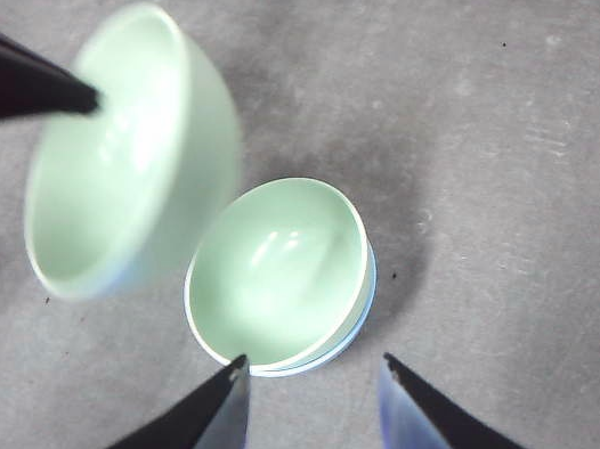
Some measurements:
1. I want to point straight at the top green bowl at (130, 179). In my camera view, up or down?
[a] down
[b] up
b
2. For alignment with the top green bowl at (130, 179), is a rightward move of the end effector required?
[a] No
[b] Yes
a
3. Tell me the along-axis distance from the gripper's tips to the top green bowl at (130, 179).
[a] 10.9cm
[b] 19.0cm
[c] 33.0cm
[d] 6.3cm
b
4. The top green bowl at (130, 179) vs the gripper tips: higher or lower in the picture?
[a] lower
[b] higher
b
